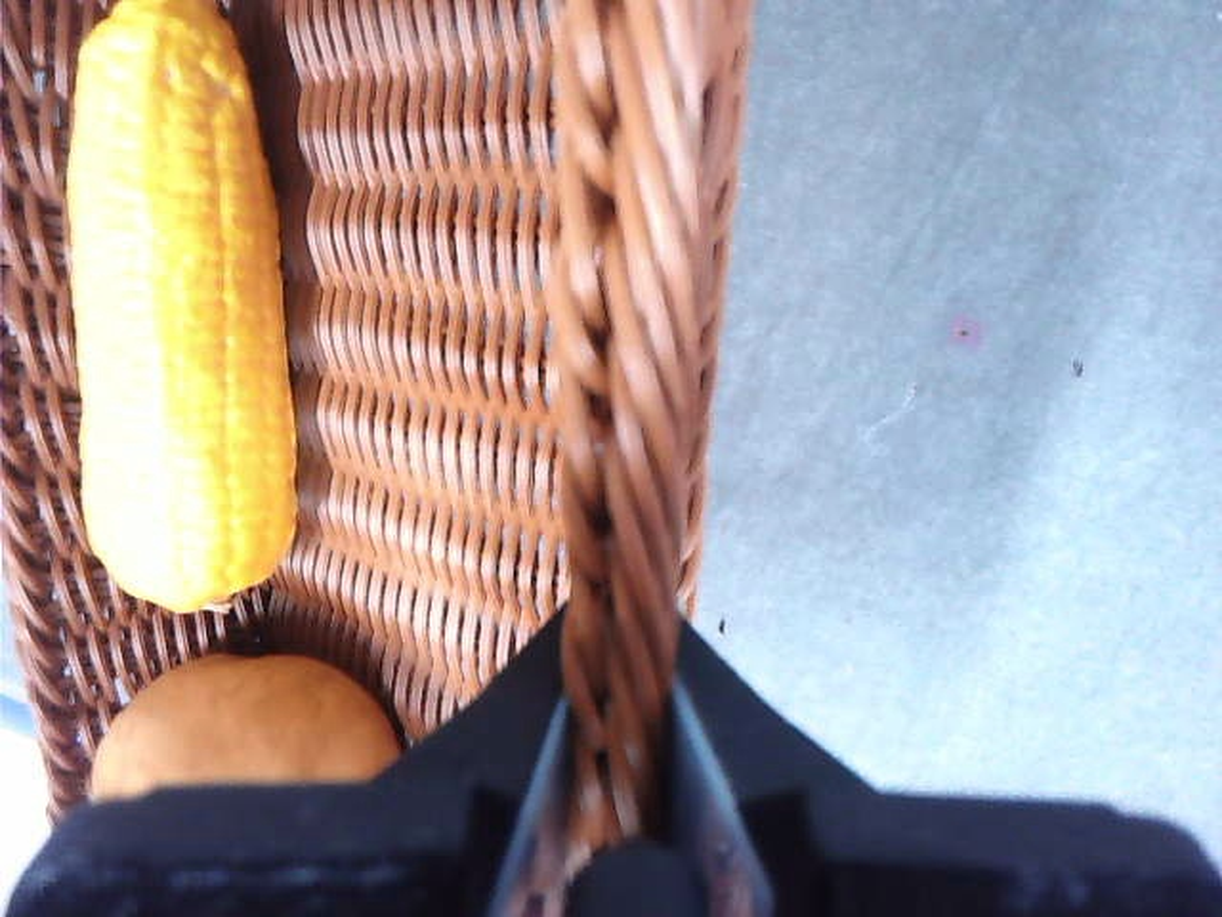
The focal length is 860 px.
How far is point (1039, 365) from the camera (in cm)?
28.4
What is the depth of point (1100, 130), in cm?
27.1
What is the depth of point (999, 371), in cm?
28.7
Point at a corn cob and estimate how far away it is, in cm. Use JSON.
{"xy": [184, 306], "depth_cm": 18.4}
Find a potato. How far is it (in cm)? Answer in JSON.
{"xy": [239, 725], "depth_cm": 19.6}
